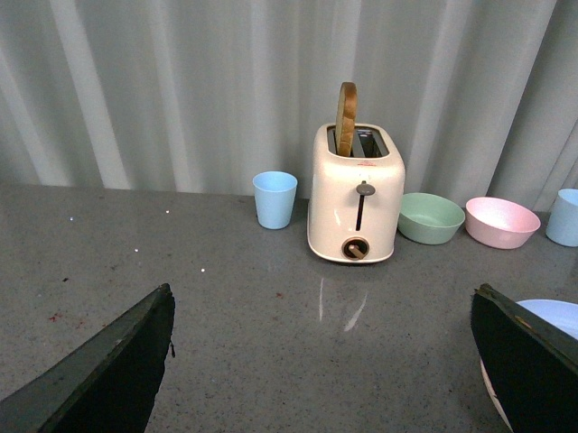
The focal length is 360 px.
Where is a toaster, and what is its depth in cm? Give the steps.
Pixel: (358, 187)
Endpoints: (311, 189), (401, 197)
Size in pixels = √((401 − 311)² + (197 − 189)²) = 90 px
True size ≈ 12.7 cm
Distance = focal length × true size / size in pixels = 360 × 12.7 / 90 = 50.8 cm
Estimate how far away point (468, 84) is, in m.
0.630
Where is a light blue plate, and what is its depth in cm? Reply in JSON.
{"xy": [561, 313], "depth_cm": 44.6}
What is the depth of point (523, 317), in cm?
8.3
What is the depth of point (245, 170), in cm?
73.4
